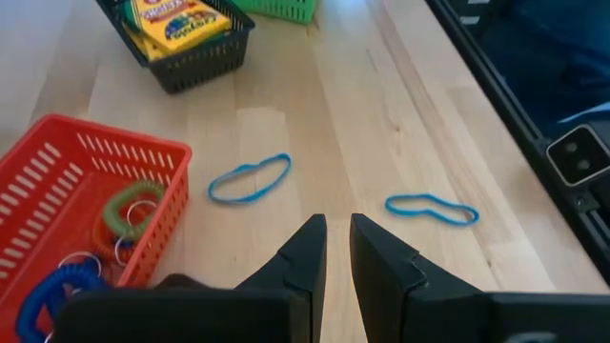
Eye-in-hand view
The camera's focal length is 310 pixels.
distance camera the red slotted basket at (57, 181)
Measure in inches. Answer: 9.1 in
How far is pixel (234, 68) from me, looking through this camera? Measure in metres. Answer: 0.333 m
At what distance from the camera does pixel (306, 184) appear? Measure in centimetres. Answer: 27.2 cm
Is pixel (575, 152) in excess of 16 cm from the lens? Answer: yes
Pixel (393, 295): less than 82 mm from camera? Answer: yes
